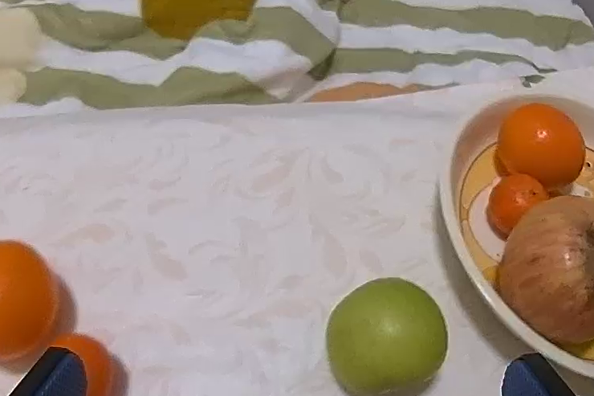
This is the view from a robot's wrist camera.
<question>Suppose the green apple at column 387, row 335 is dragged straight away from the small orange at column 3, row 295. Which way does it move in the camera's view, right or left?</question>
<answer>right</answer>
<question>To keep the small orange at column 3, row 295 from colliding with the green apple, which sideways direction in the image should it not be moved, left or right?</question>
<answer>right</answer>
